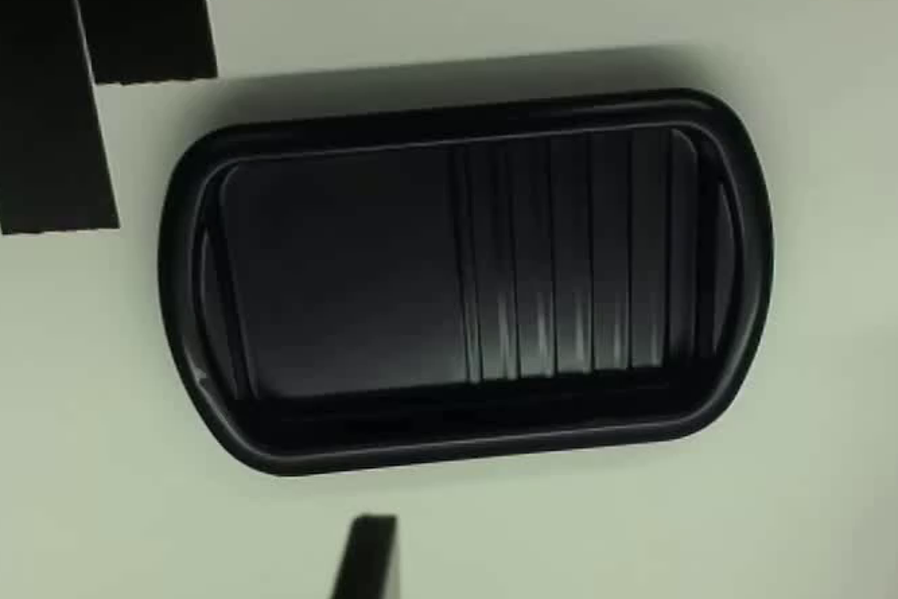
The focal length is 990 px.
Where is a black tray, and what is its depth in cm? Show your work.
Position in the image: (467, 277)
Opposite edges: (163, 309), (771, 255)
Size in the image = sqrt((771 - 163)^2 + (309 - 255)^2) = 610 px
Physical size ≈ 25.8 cm
Distance = focal length * physical size / size in the image = 990 * 25.8 / 610 = 41.9 cm
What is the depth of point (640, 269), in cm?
44.5
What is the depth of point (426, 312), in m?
0.448
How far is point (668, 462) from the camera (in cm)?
49.0
